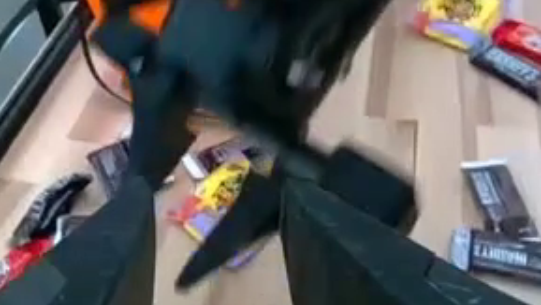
which nearer the surface at (57, 34) vs the surface at (420, 238): The surface at (420, 238)
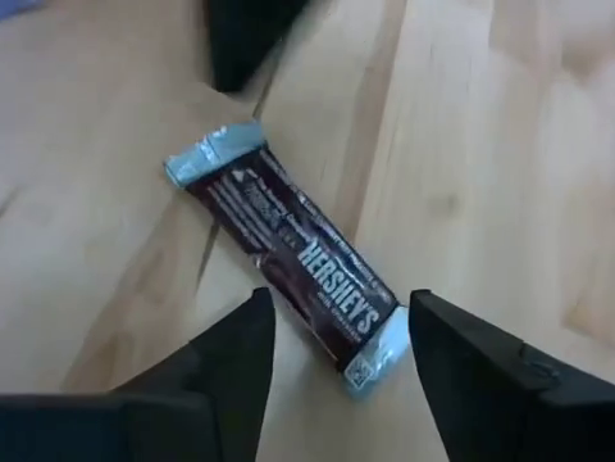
which nearer the surface at (406, 402) vs the surface at (560, 194): The surface at (406, 402)
